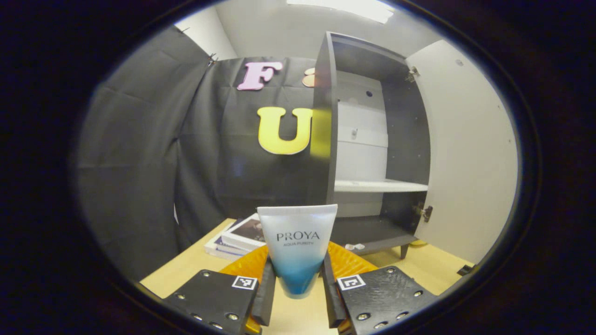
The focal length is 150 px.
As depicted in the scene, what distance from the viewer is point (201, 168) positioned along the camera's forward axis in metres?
0.189

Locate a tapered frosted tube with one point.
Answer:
(297, 249)

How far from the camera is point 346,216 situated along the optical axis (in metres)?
0.151

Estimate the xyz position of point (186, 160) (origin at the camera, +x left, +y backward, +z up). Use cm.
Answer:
(17.1, -18.3, 1.6)

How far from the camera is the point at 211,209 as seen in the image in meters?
0.191

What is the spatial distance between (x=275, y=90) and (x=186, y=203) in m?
0.253

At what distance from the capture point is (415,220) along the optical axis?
9.5 cm

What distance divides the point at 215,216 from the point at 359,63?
31.7 centimetres

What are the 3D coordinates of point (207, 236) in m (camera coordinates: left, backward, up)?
(0.106, -0.137, -0.090)

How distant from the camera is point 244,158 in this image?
0.198m

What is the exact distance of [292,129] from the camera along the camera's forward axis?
204 mm

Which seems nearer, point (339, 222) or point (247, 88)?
point (339, 222)

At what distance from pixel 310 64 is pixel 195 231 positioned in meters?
0.406

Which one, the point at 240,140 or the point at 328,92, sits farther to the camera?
the point at 240,140

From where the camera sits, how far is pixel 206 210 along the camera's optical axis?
18.9cm

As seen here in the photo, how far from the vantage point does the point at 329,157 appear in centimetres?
7.9

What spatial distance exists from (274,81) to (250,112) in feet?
0.271

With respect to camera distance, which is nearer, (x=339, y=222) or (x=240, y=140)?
(x=339, y=222)
